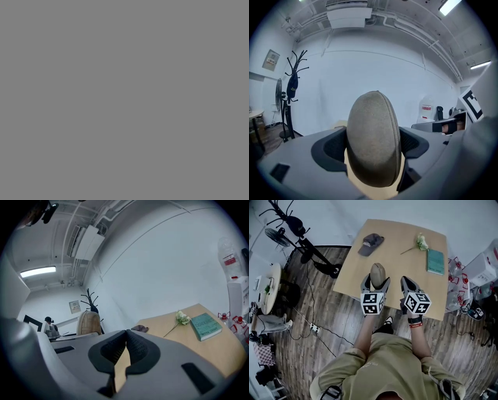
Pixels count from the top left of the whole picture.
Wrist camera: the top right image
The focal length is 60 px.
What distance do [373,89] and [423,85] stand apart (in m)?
1.59

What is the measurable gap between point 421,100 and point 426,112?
0.36 meters

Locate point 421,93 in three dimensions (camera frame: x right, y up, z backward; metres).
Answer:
(1.383, 0.165, -1.459)

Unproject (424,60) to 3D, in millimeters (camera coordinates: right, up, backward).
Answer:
(1896, 1469, -1599)

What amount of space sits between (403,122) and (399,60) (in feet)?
5.36

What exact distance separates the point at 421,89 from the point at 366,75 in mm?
1592

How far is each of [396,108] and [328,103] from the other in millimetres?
1494

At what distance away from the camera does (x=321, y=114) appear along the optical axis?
1.02 metres

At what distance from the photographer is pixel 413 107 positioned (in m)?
1.38

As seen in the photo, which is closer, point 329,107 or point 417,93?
point 329,107

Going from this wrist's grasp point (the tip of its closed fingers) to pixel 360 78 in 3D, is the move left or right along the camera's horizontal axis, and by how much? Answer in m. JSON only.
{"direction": "left", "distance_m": 0.292}

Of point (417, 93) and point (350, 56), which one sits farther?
point (417, 93)

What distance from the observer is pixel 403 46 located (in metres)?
1.45

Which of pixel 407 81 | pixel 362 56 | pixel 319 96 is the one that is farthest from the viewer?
pixel 407 81

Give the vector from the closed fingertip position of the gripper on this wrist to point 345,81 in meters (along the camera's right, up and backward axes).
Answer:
(-0.605, 0.430, -1.022)

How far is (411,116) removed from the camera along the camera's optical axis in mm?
1360

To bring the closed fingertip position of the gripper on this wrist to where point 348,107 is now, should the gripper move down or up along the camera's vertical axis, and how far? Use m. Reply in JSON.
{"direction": "down", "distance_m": 0.114}

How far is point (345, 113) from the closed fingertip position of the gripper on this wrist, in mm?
1178

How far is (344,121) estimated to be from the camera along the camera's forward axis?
3.300 feet

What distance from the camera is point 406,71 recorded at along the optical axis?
4.556 ft

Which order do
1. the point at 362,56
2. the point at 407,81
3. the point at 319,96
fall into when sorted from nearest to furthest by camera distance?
the point at 319,96, the point at 362,56, the point at 407,81

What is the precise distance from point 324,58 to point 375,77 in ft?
4.60

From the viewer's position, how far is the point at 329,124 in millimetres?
1045

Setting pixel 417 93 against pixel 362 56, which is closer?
pixel 362 56

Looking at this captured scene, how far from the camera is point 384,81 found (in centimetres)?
127.0

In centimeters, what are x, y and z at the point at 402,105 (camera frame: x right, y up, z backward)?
(66.9, -15.2, -131.7)

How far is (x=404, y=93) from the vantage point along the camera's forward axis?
1.34 metres
